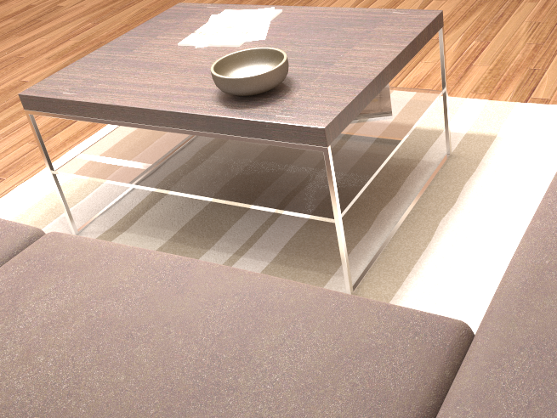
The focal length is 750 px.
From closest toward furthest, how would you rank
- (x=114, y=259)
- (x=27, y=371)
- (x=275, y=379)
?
(x=275, y=379) → (x=27, y=371) → (x=114, y=259)

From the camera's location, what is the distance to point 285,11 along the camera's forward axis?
2719mm

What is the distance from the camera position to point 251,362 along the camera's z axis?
3.95 ft

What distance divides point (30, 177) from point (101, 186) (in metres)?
0.39

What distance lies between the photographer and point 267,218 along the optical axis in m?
2.61

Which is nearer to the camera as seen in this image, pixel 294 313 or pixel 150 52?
pixel 294 313

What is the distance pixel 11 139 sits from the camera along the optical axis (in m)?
3.57

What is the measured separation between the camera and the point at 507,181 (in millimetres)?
2536

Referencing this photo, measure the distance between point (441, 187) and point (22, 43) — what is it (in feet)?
10.7

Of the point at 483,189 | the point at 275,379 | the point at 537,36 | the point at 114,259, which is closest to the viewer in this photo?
the point at 275,379

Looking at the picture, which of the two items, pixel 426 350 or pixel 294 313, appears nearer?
pixel 426 350

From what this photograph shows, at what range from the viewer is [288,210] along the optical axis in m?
2.13

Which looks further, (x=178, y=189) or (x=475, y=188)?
(x=475, y=188)

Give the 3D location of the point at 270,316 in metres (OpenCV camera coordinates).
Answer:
(-0.01, 0.18, 1.30)

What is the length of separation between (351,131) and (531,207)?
2.09 ft

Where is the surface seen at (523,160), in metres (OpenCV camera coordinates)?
(0.87, -0.17, 2.62)

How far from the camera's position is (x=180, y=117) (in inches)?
83.8

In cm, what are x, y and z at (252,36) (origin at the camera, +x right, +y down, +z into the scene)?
(-9, -58, 254)

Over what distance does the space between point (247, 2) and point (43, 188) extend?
87.5 inches

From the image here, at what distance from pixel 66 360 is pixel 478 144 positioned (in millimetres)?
1920

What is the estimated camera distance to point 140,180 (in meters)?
2.44

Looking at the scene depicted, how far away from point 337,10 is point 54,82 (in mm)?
980

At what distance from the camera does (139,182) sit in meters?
2.43
